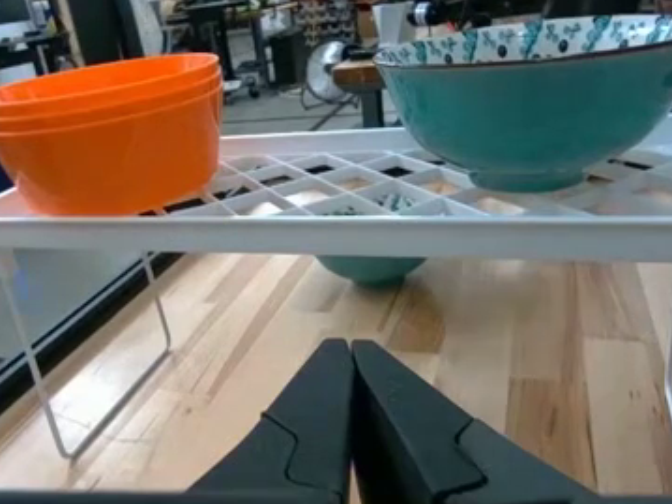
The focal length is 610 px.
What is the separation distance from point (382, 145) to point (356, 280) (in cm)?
17.9

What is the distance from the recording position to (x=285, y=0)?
4.718 metres

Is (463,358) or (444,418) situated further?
(463,358)

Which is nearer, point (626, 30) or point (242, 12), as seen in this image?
point (626, 30)

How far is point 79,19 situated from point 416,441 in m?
4.767

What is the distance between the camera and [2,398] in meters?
0.394

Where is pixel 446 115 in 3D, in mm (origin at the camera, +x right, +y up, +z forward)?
(40, 50, 226)

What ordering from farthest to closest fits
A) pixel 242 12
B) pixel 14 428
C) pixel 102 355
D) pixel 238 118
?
pixel 242 12, pixel 238 118, pixel 102 355, pixel 14 428

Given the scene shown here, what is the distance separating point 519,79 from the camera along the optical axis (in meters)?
0.200

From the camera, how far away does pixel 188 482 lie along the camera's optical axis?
0.313m

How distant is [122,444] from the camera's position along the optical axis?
0.346 m

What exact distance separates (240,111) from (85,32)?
1.216 metres

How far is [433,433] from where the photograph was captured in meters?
0.071

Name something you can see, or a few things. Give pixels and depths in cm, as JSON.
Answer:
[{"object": "patterned bowl", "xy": [541, 94], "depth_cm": 20.3}]

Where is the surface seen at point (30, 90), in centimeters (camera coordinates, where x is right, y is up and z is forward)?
(-15.5, 8.2, 30.0)

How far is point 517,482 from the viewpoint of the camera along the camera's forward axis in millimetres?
60

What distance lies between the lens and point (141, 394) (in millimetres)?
391

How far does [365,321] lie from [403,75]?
9.84 inches
